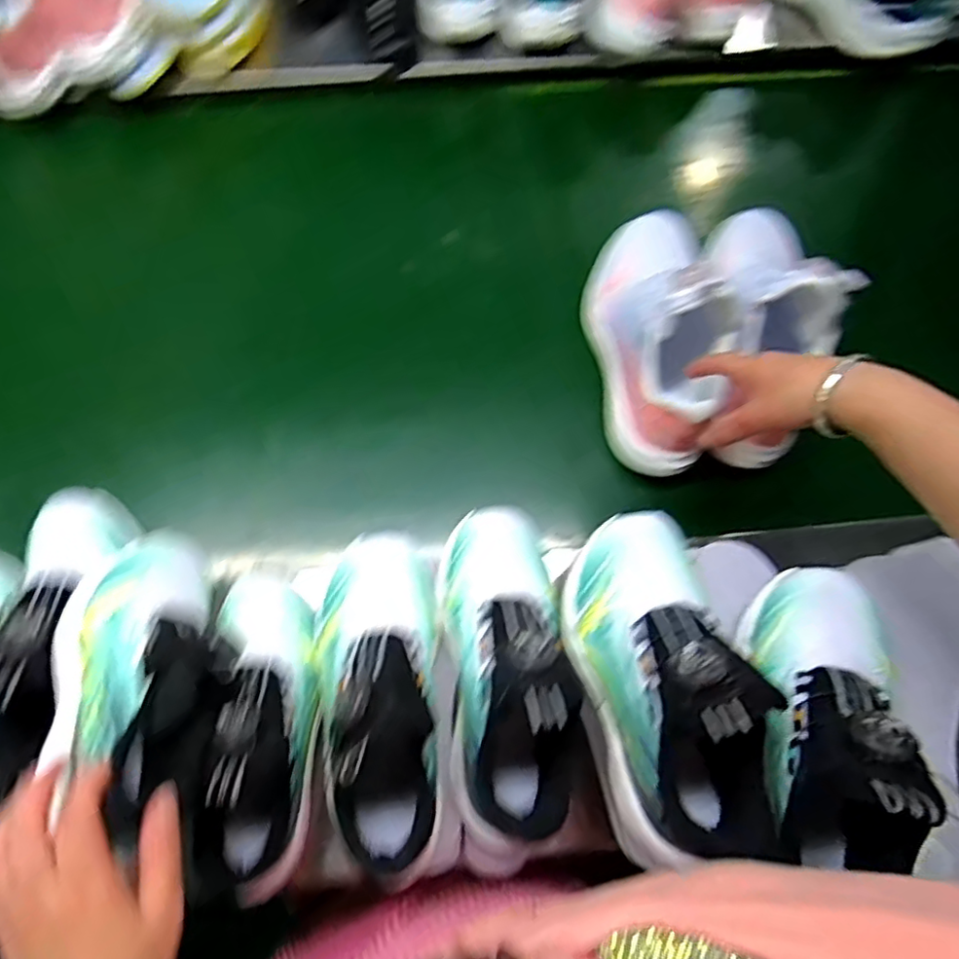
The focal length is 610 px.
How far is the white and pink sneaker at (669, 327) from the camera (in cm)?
54.3
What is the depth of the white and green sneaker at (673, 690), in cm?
36.7
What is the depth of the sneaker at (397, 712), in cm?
40.3
